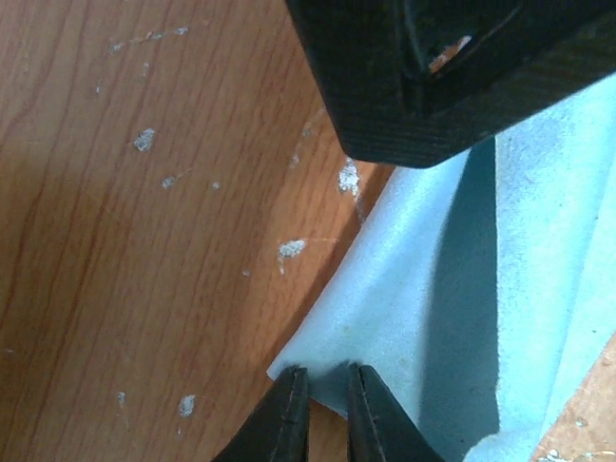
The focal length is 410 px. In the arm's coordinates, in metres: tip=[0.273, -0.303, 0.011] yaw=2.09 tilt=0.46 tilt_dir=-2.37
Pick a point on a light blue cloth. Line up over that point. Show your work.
Light blue cloth: at (418, 306)
Where the gripper would land: (325, 405)
Offset right in the image ≈ 0.021 m
Offset up in the image ≈ 0.023 m
Image right, in the arm's axes = (cos(yaw), sin(yaw)) = (cos(2.09), sin(2.09)) = (-0.496, 0.868)
Image up, in the arm's axes = (-sin(yaw), cos(yaw)) = (-0.868, -0.496)
Move = offset right × image right + offset up × image up = 0.021 × (-0.496, 0.868) + 0.023 × (-0.868, -0.496) = (-0.030, 0.007) m
New position = tip + move = (0.273, -0.303) + (-0.030, 0.007) = (0.243, -0.296) m
Distance to move = √((-0.030)² + 0.007²) = 0.031 m
Lined up to begin with (within 0.02 m)? 0.031 ≥ 0.02, so no
